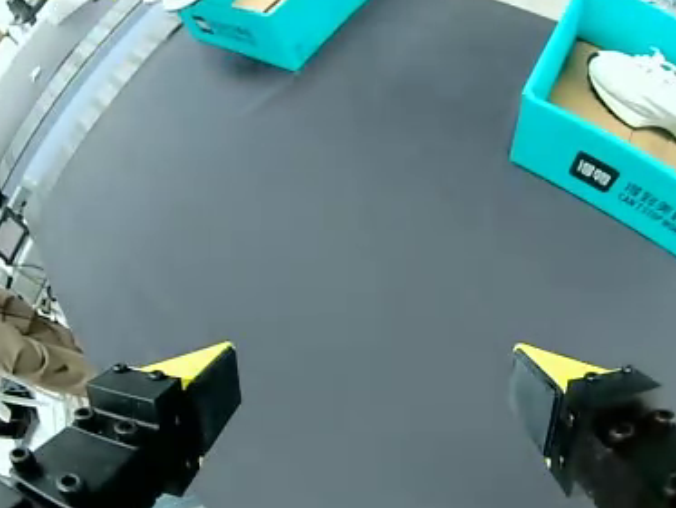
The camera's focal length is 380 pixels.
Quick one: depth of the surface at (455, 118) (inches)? 19.9 in
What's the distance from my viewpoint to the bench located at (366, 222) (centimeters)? 50.2 cm
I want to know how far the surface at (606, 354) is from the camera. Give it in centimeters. 36.4 cm
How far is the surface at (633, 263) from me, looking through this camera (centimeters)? 37.8 cm
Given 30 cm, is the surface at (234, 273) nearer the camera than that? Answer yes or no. no
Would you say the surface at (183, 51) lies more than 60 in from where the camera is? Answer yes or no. no
